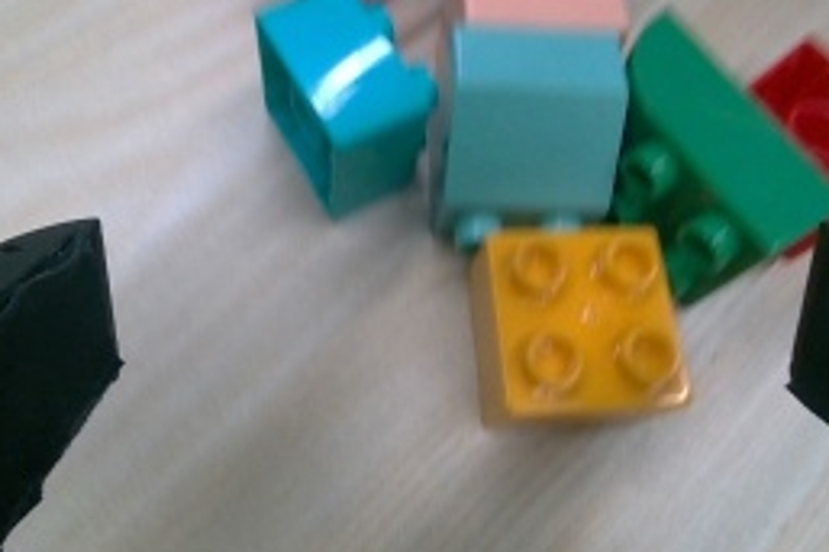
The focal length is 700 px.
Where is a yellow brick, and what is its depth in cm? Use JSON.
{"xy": [572, 305], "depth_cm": 12.0}
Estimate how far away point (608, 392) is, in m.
0.114
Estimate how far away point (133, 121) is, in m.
0.151
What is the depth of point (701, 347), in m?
0.140
